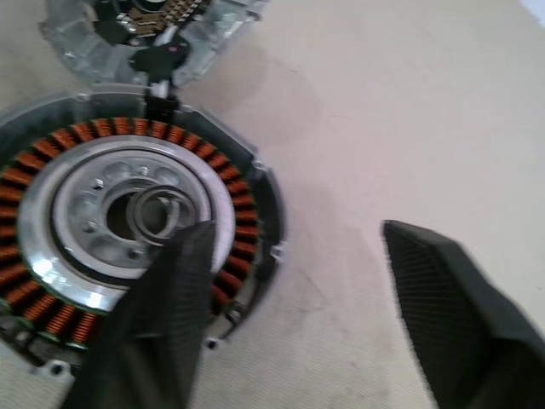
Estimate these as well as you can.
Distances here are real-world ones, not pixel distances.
### How far is the point at <236, 159> located from the point at <148, 244>? Answer in a sentence.
The distance separating the point at <236, 159> and the point at <148, 244> is roughly 4.1 cm.

### Determine the distance from the point at <254, 187> to the point at <154, 259>. Answer in a sentence.
The distance separating the point at <254, 187> and the point at <154, 259> is roughly 4.4 cm.

### Report the depth value at the point at <154, 259>. Answer in a sentence.
Measured from the camera, the point at <154, 259> is 8.1 cm away.

